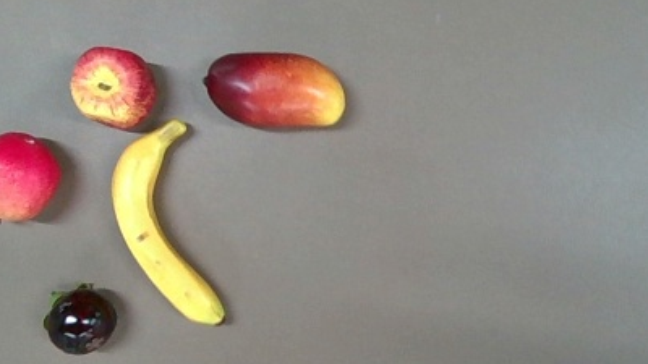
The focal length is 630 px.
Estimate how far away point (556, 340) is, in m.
0.577
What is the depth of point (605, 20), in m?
0.557
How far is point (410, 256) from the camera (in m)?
0.583
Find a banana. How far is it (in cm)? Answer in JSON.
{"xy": [136, 173], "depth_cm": 56.3}
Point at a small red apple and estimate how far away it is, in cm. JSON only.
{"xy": [114, 84], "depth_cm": 53.3}
